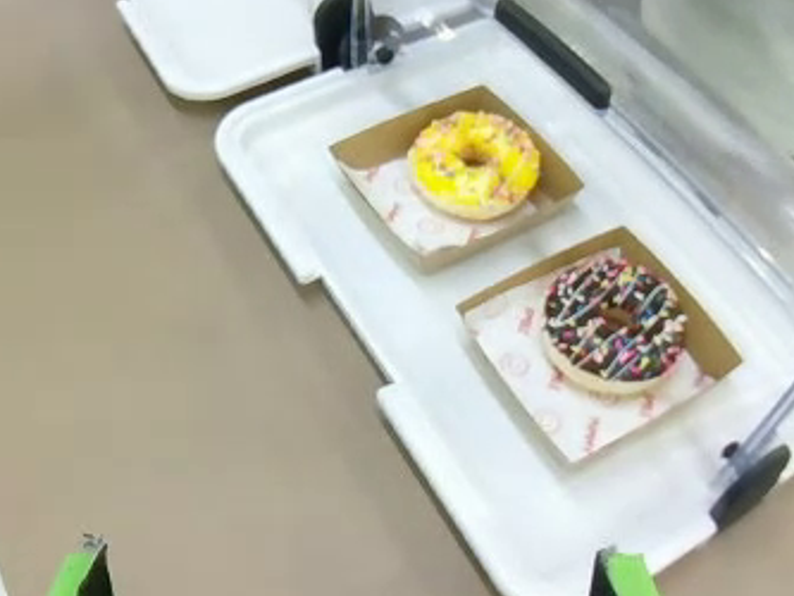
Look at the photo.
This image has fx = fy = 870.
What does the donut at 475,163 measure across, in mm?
93 millimetres
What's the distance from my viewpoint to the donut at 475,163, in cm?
62.1 centimetres
